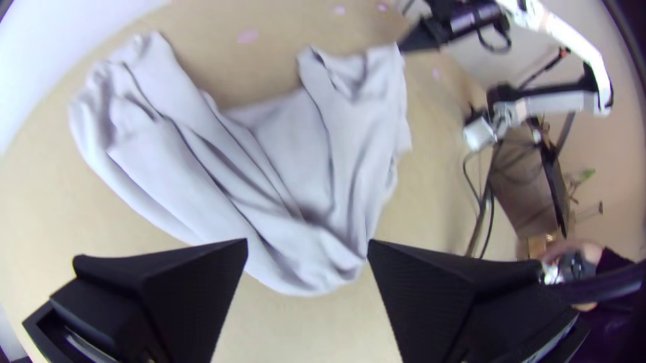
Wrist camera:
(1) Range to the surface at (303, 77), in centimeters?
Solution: The surface at (303, 77) sits about 31.7cm away.
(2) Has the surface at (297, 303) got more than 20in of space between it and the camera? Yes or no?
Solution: No.
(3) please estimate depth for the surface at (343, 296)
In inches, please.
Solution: Roughly 9.7in from the viewpoint.
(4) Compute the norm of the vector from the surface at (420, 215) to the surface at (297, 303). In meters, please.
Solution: Close to 0.209m.
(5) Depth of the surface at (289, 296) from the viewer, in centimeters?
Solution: Estimated at 23.2cm.
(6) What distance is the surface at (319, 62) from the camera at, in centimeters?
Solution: That's 32.3cm.
